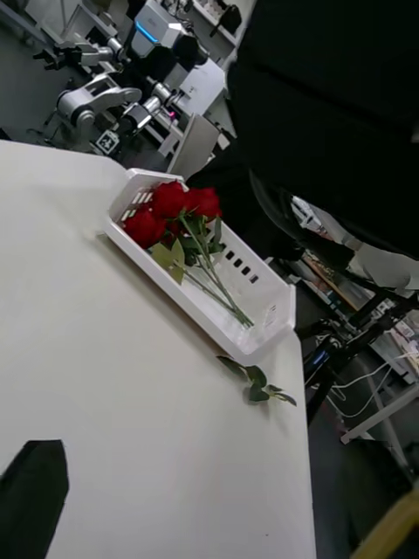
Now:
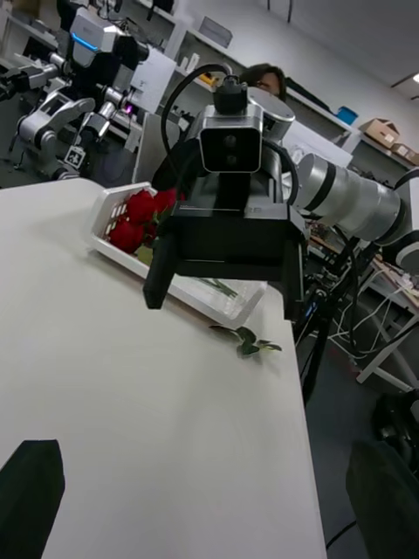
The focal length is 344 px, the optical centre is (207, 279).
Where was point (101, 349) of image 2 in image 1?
[81, 359]
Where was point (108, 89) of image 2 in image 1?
[158, 84]
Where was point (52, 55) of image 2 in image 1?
[111, 39]
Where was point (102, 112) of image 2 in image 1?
[146, 105]
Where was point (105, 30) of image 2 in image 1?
[169, 25]
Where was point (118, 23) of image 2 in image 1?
[184, 23]
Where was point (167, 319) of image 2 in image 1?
[172, 335]
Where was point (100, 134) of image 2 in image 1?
[139, 126]
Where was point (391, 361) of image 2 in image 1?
[379, 427]
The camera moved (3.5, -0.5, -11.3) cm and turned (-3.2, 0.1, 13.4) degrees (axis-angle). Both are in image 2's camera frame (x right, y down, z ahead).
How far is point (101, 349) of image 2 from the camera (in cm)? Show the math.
Same point in image 1: (81, 359)
Lens distortion: small
Corrected for the turn = (81, 359) rotated by (3.2, -0.1, -13.4) degrees = (102, 366)
Parallax in y = 366 - 349 = 17 px
Pixels from centre = 366 - 279 = 87 px
Depth = (focal length * move down - pixels from centre * move ahead) / parallax = (344 * (-0.5) - 87 * (-11.3)) / 17 = (-172 - (-983.1)) / 17 = 811.1 / 17 = 47.7 cm
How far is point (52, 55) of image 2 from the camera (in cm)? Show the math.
Same point in image 1: (111, 39)
Lens distortion: too large to triangulate
Depth by eye ~ 200.8 cm
